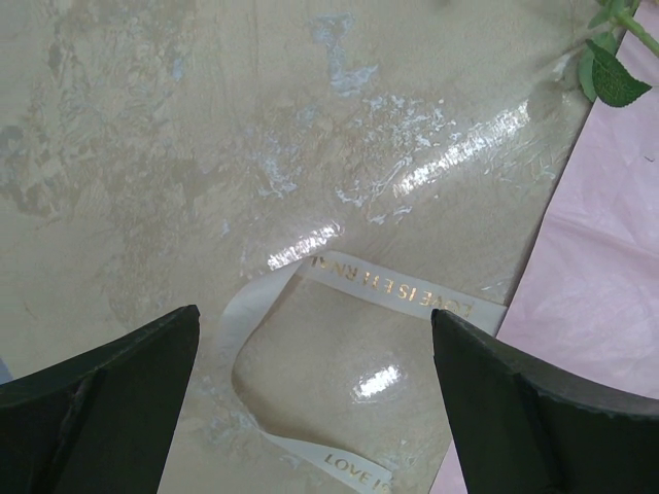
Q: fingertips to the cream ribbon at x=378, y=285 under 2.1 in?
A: No.
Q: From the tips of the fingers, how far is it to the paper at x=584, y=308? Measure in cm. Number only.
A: 20.1
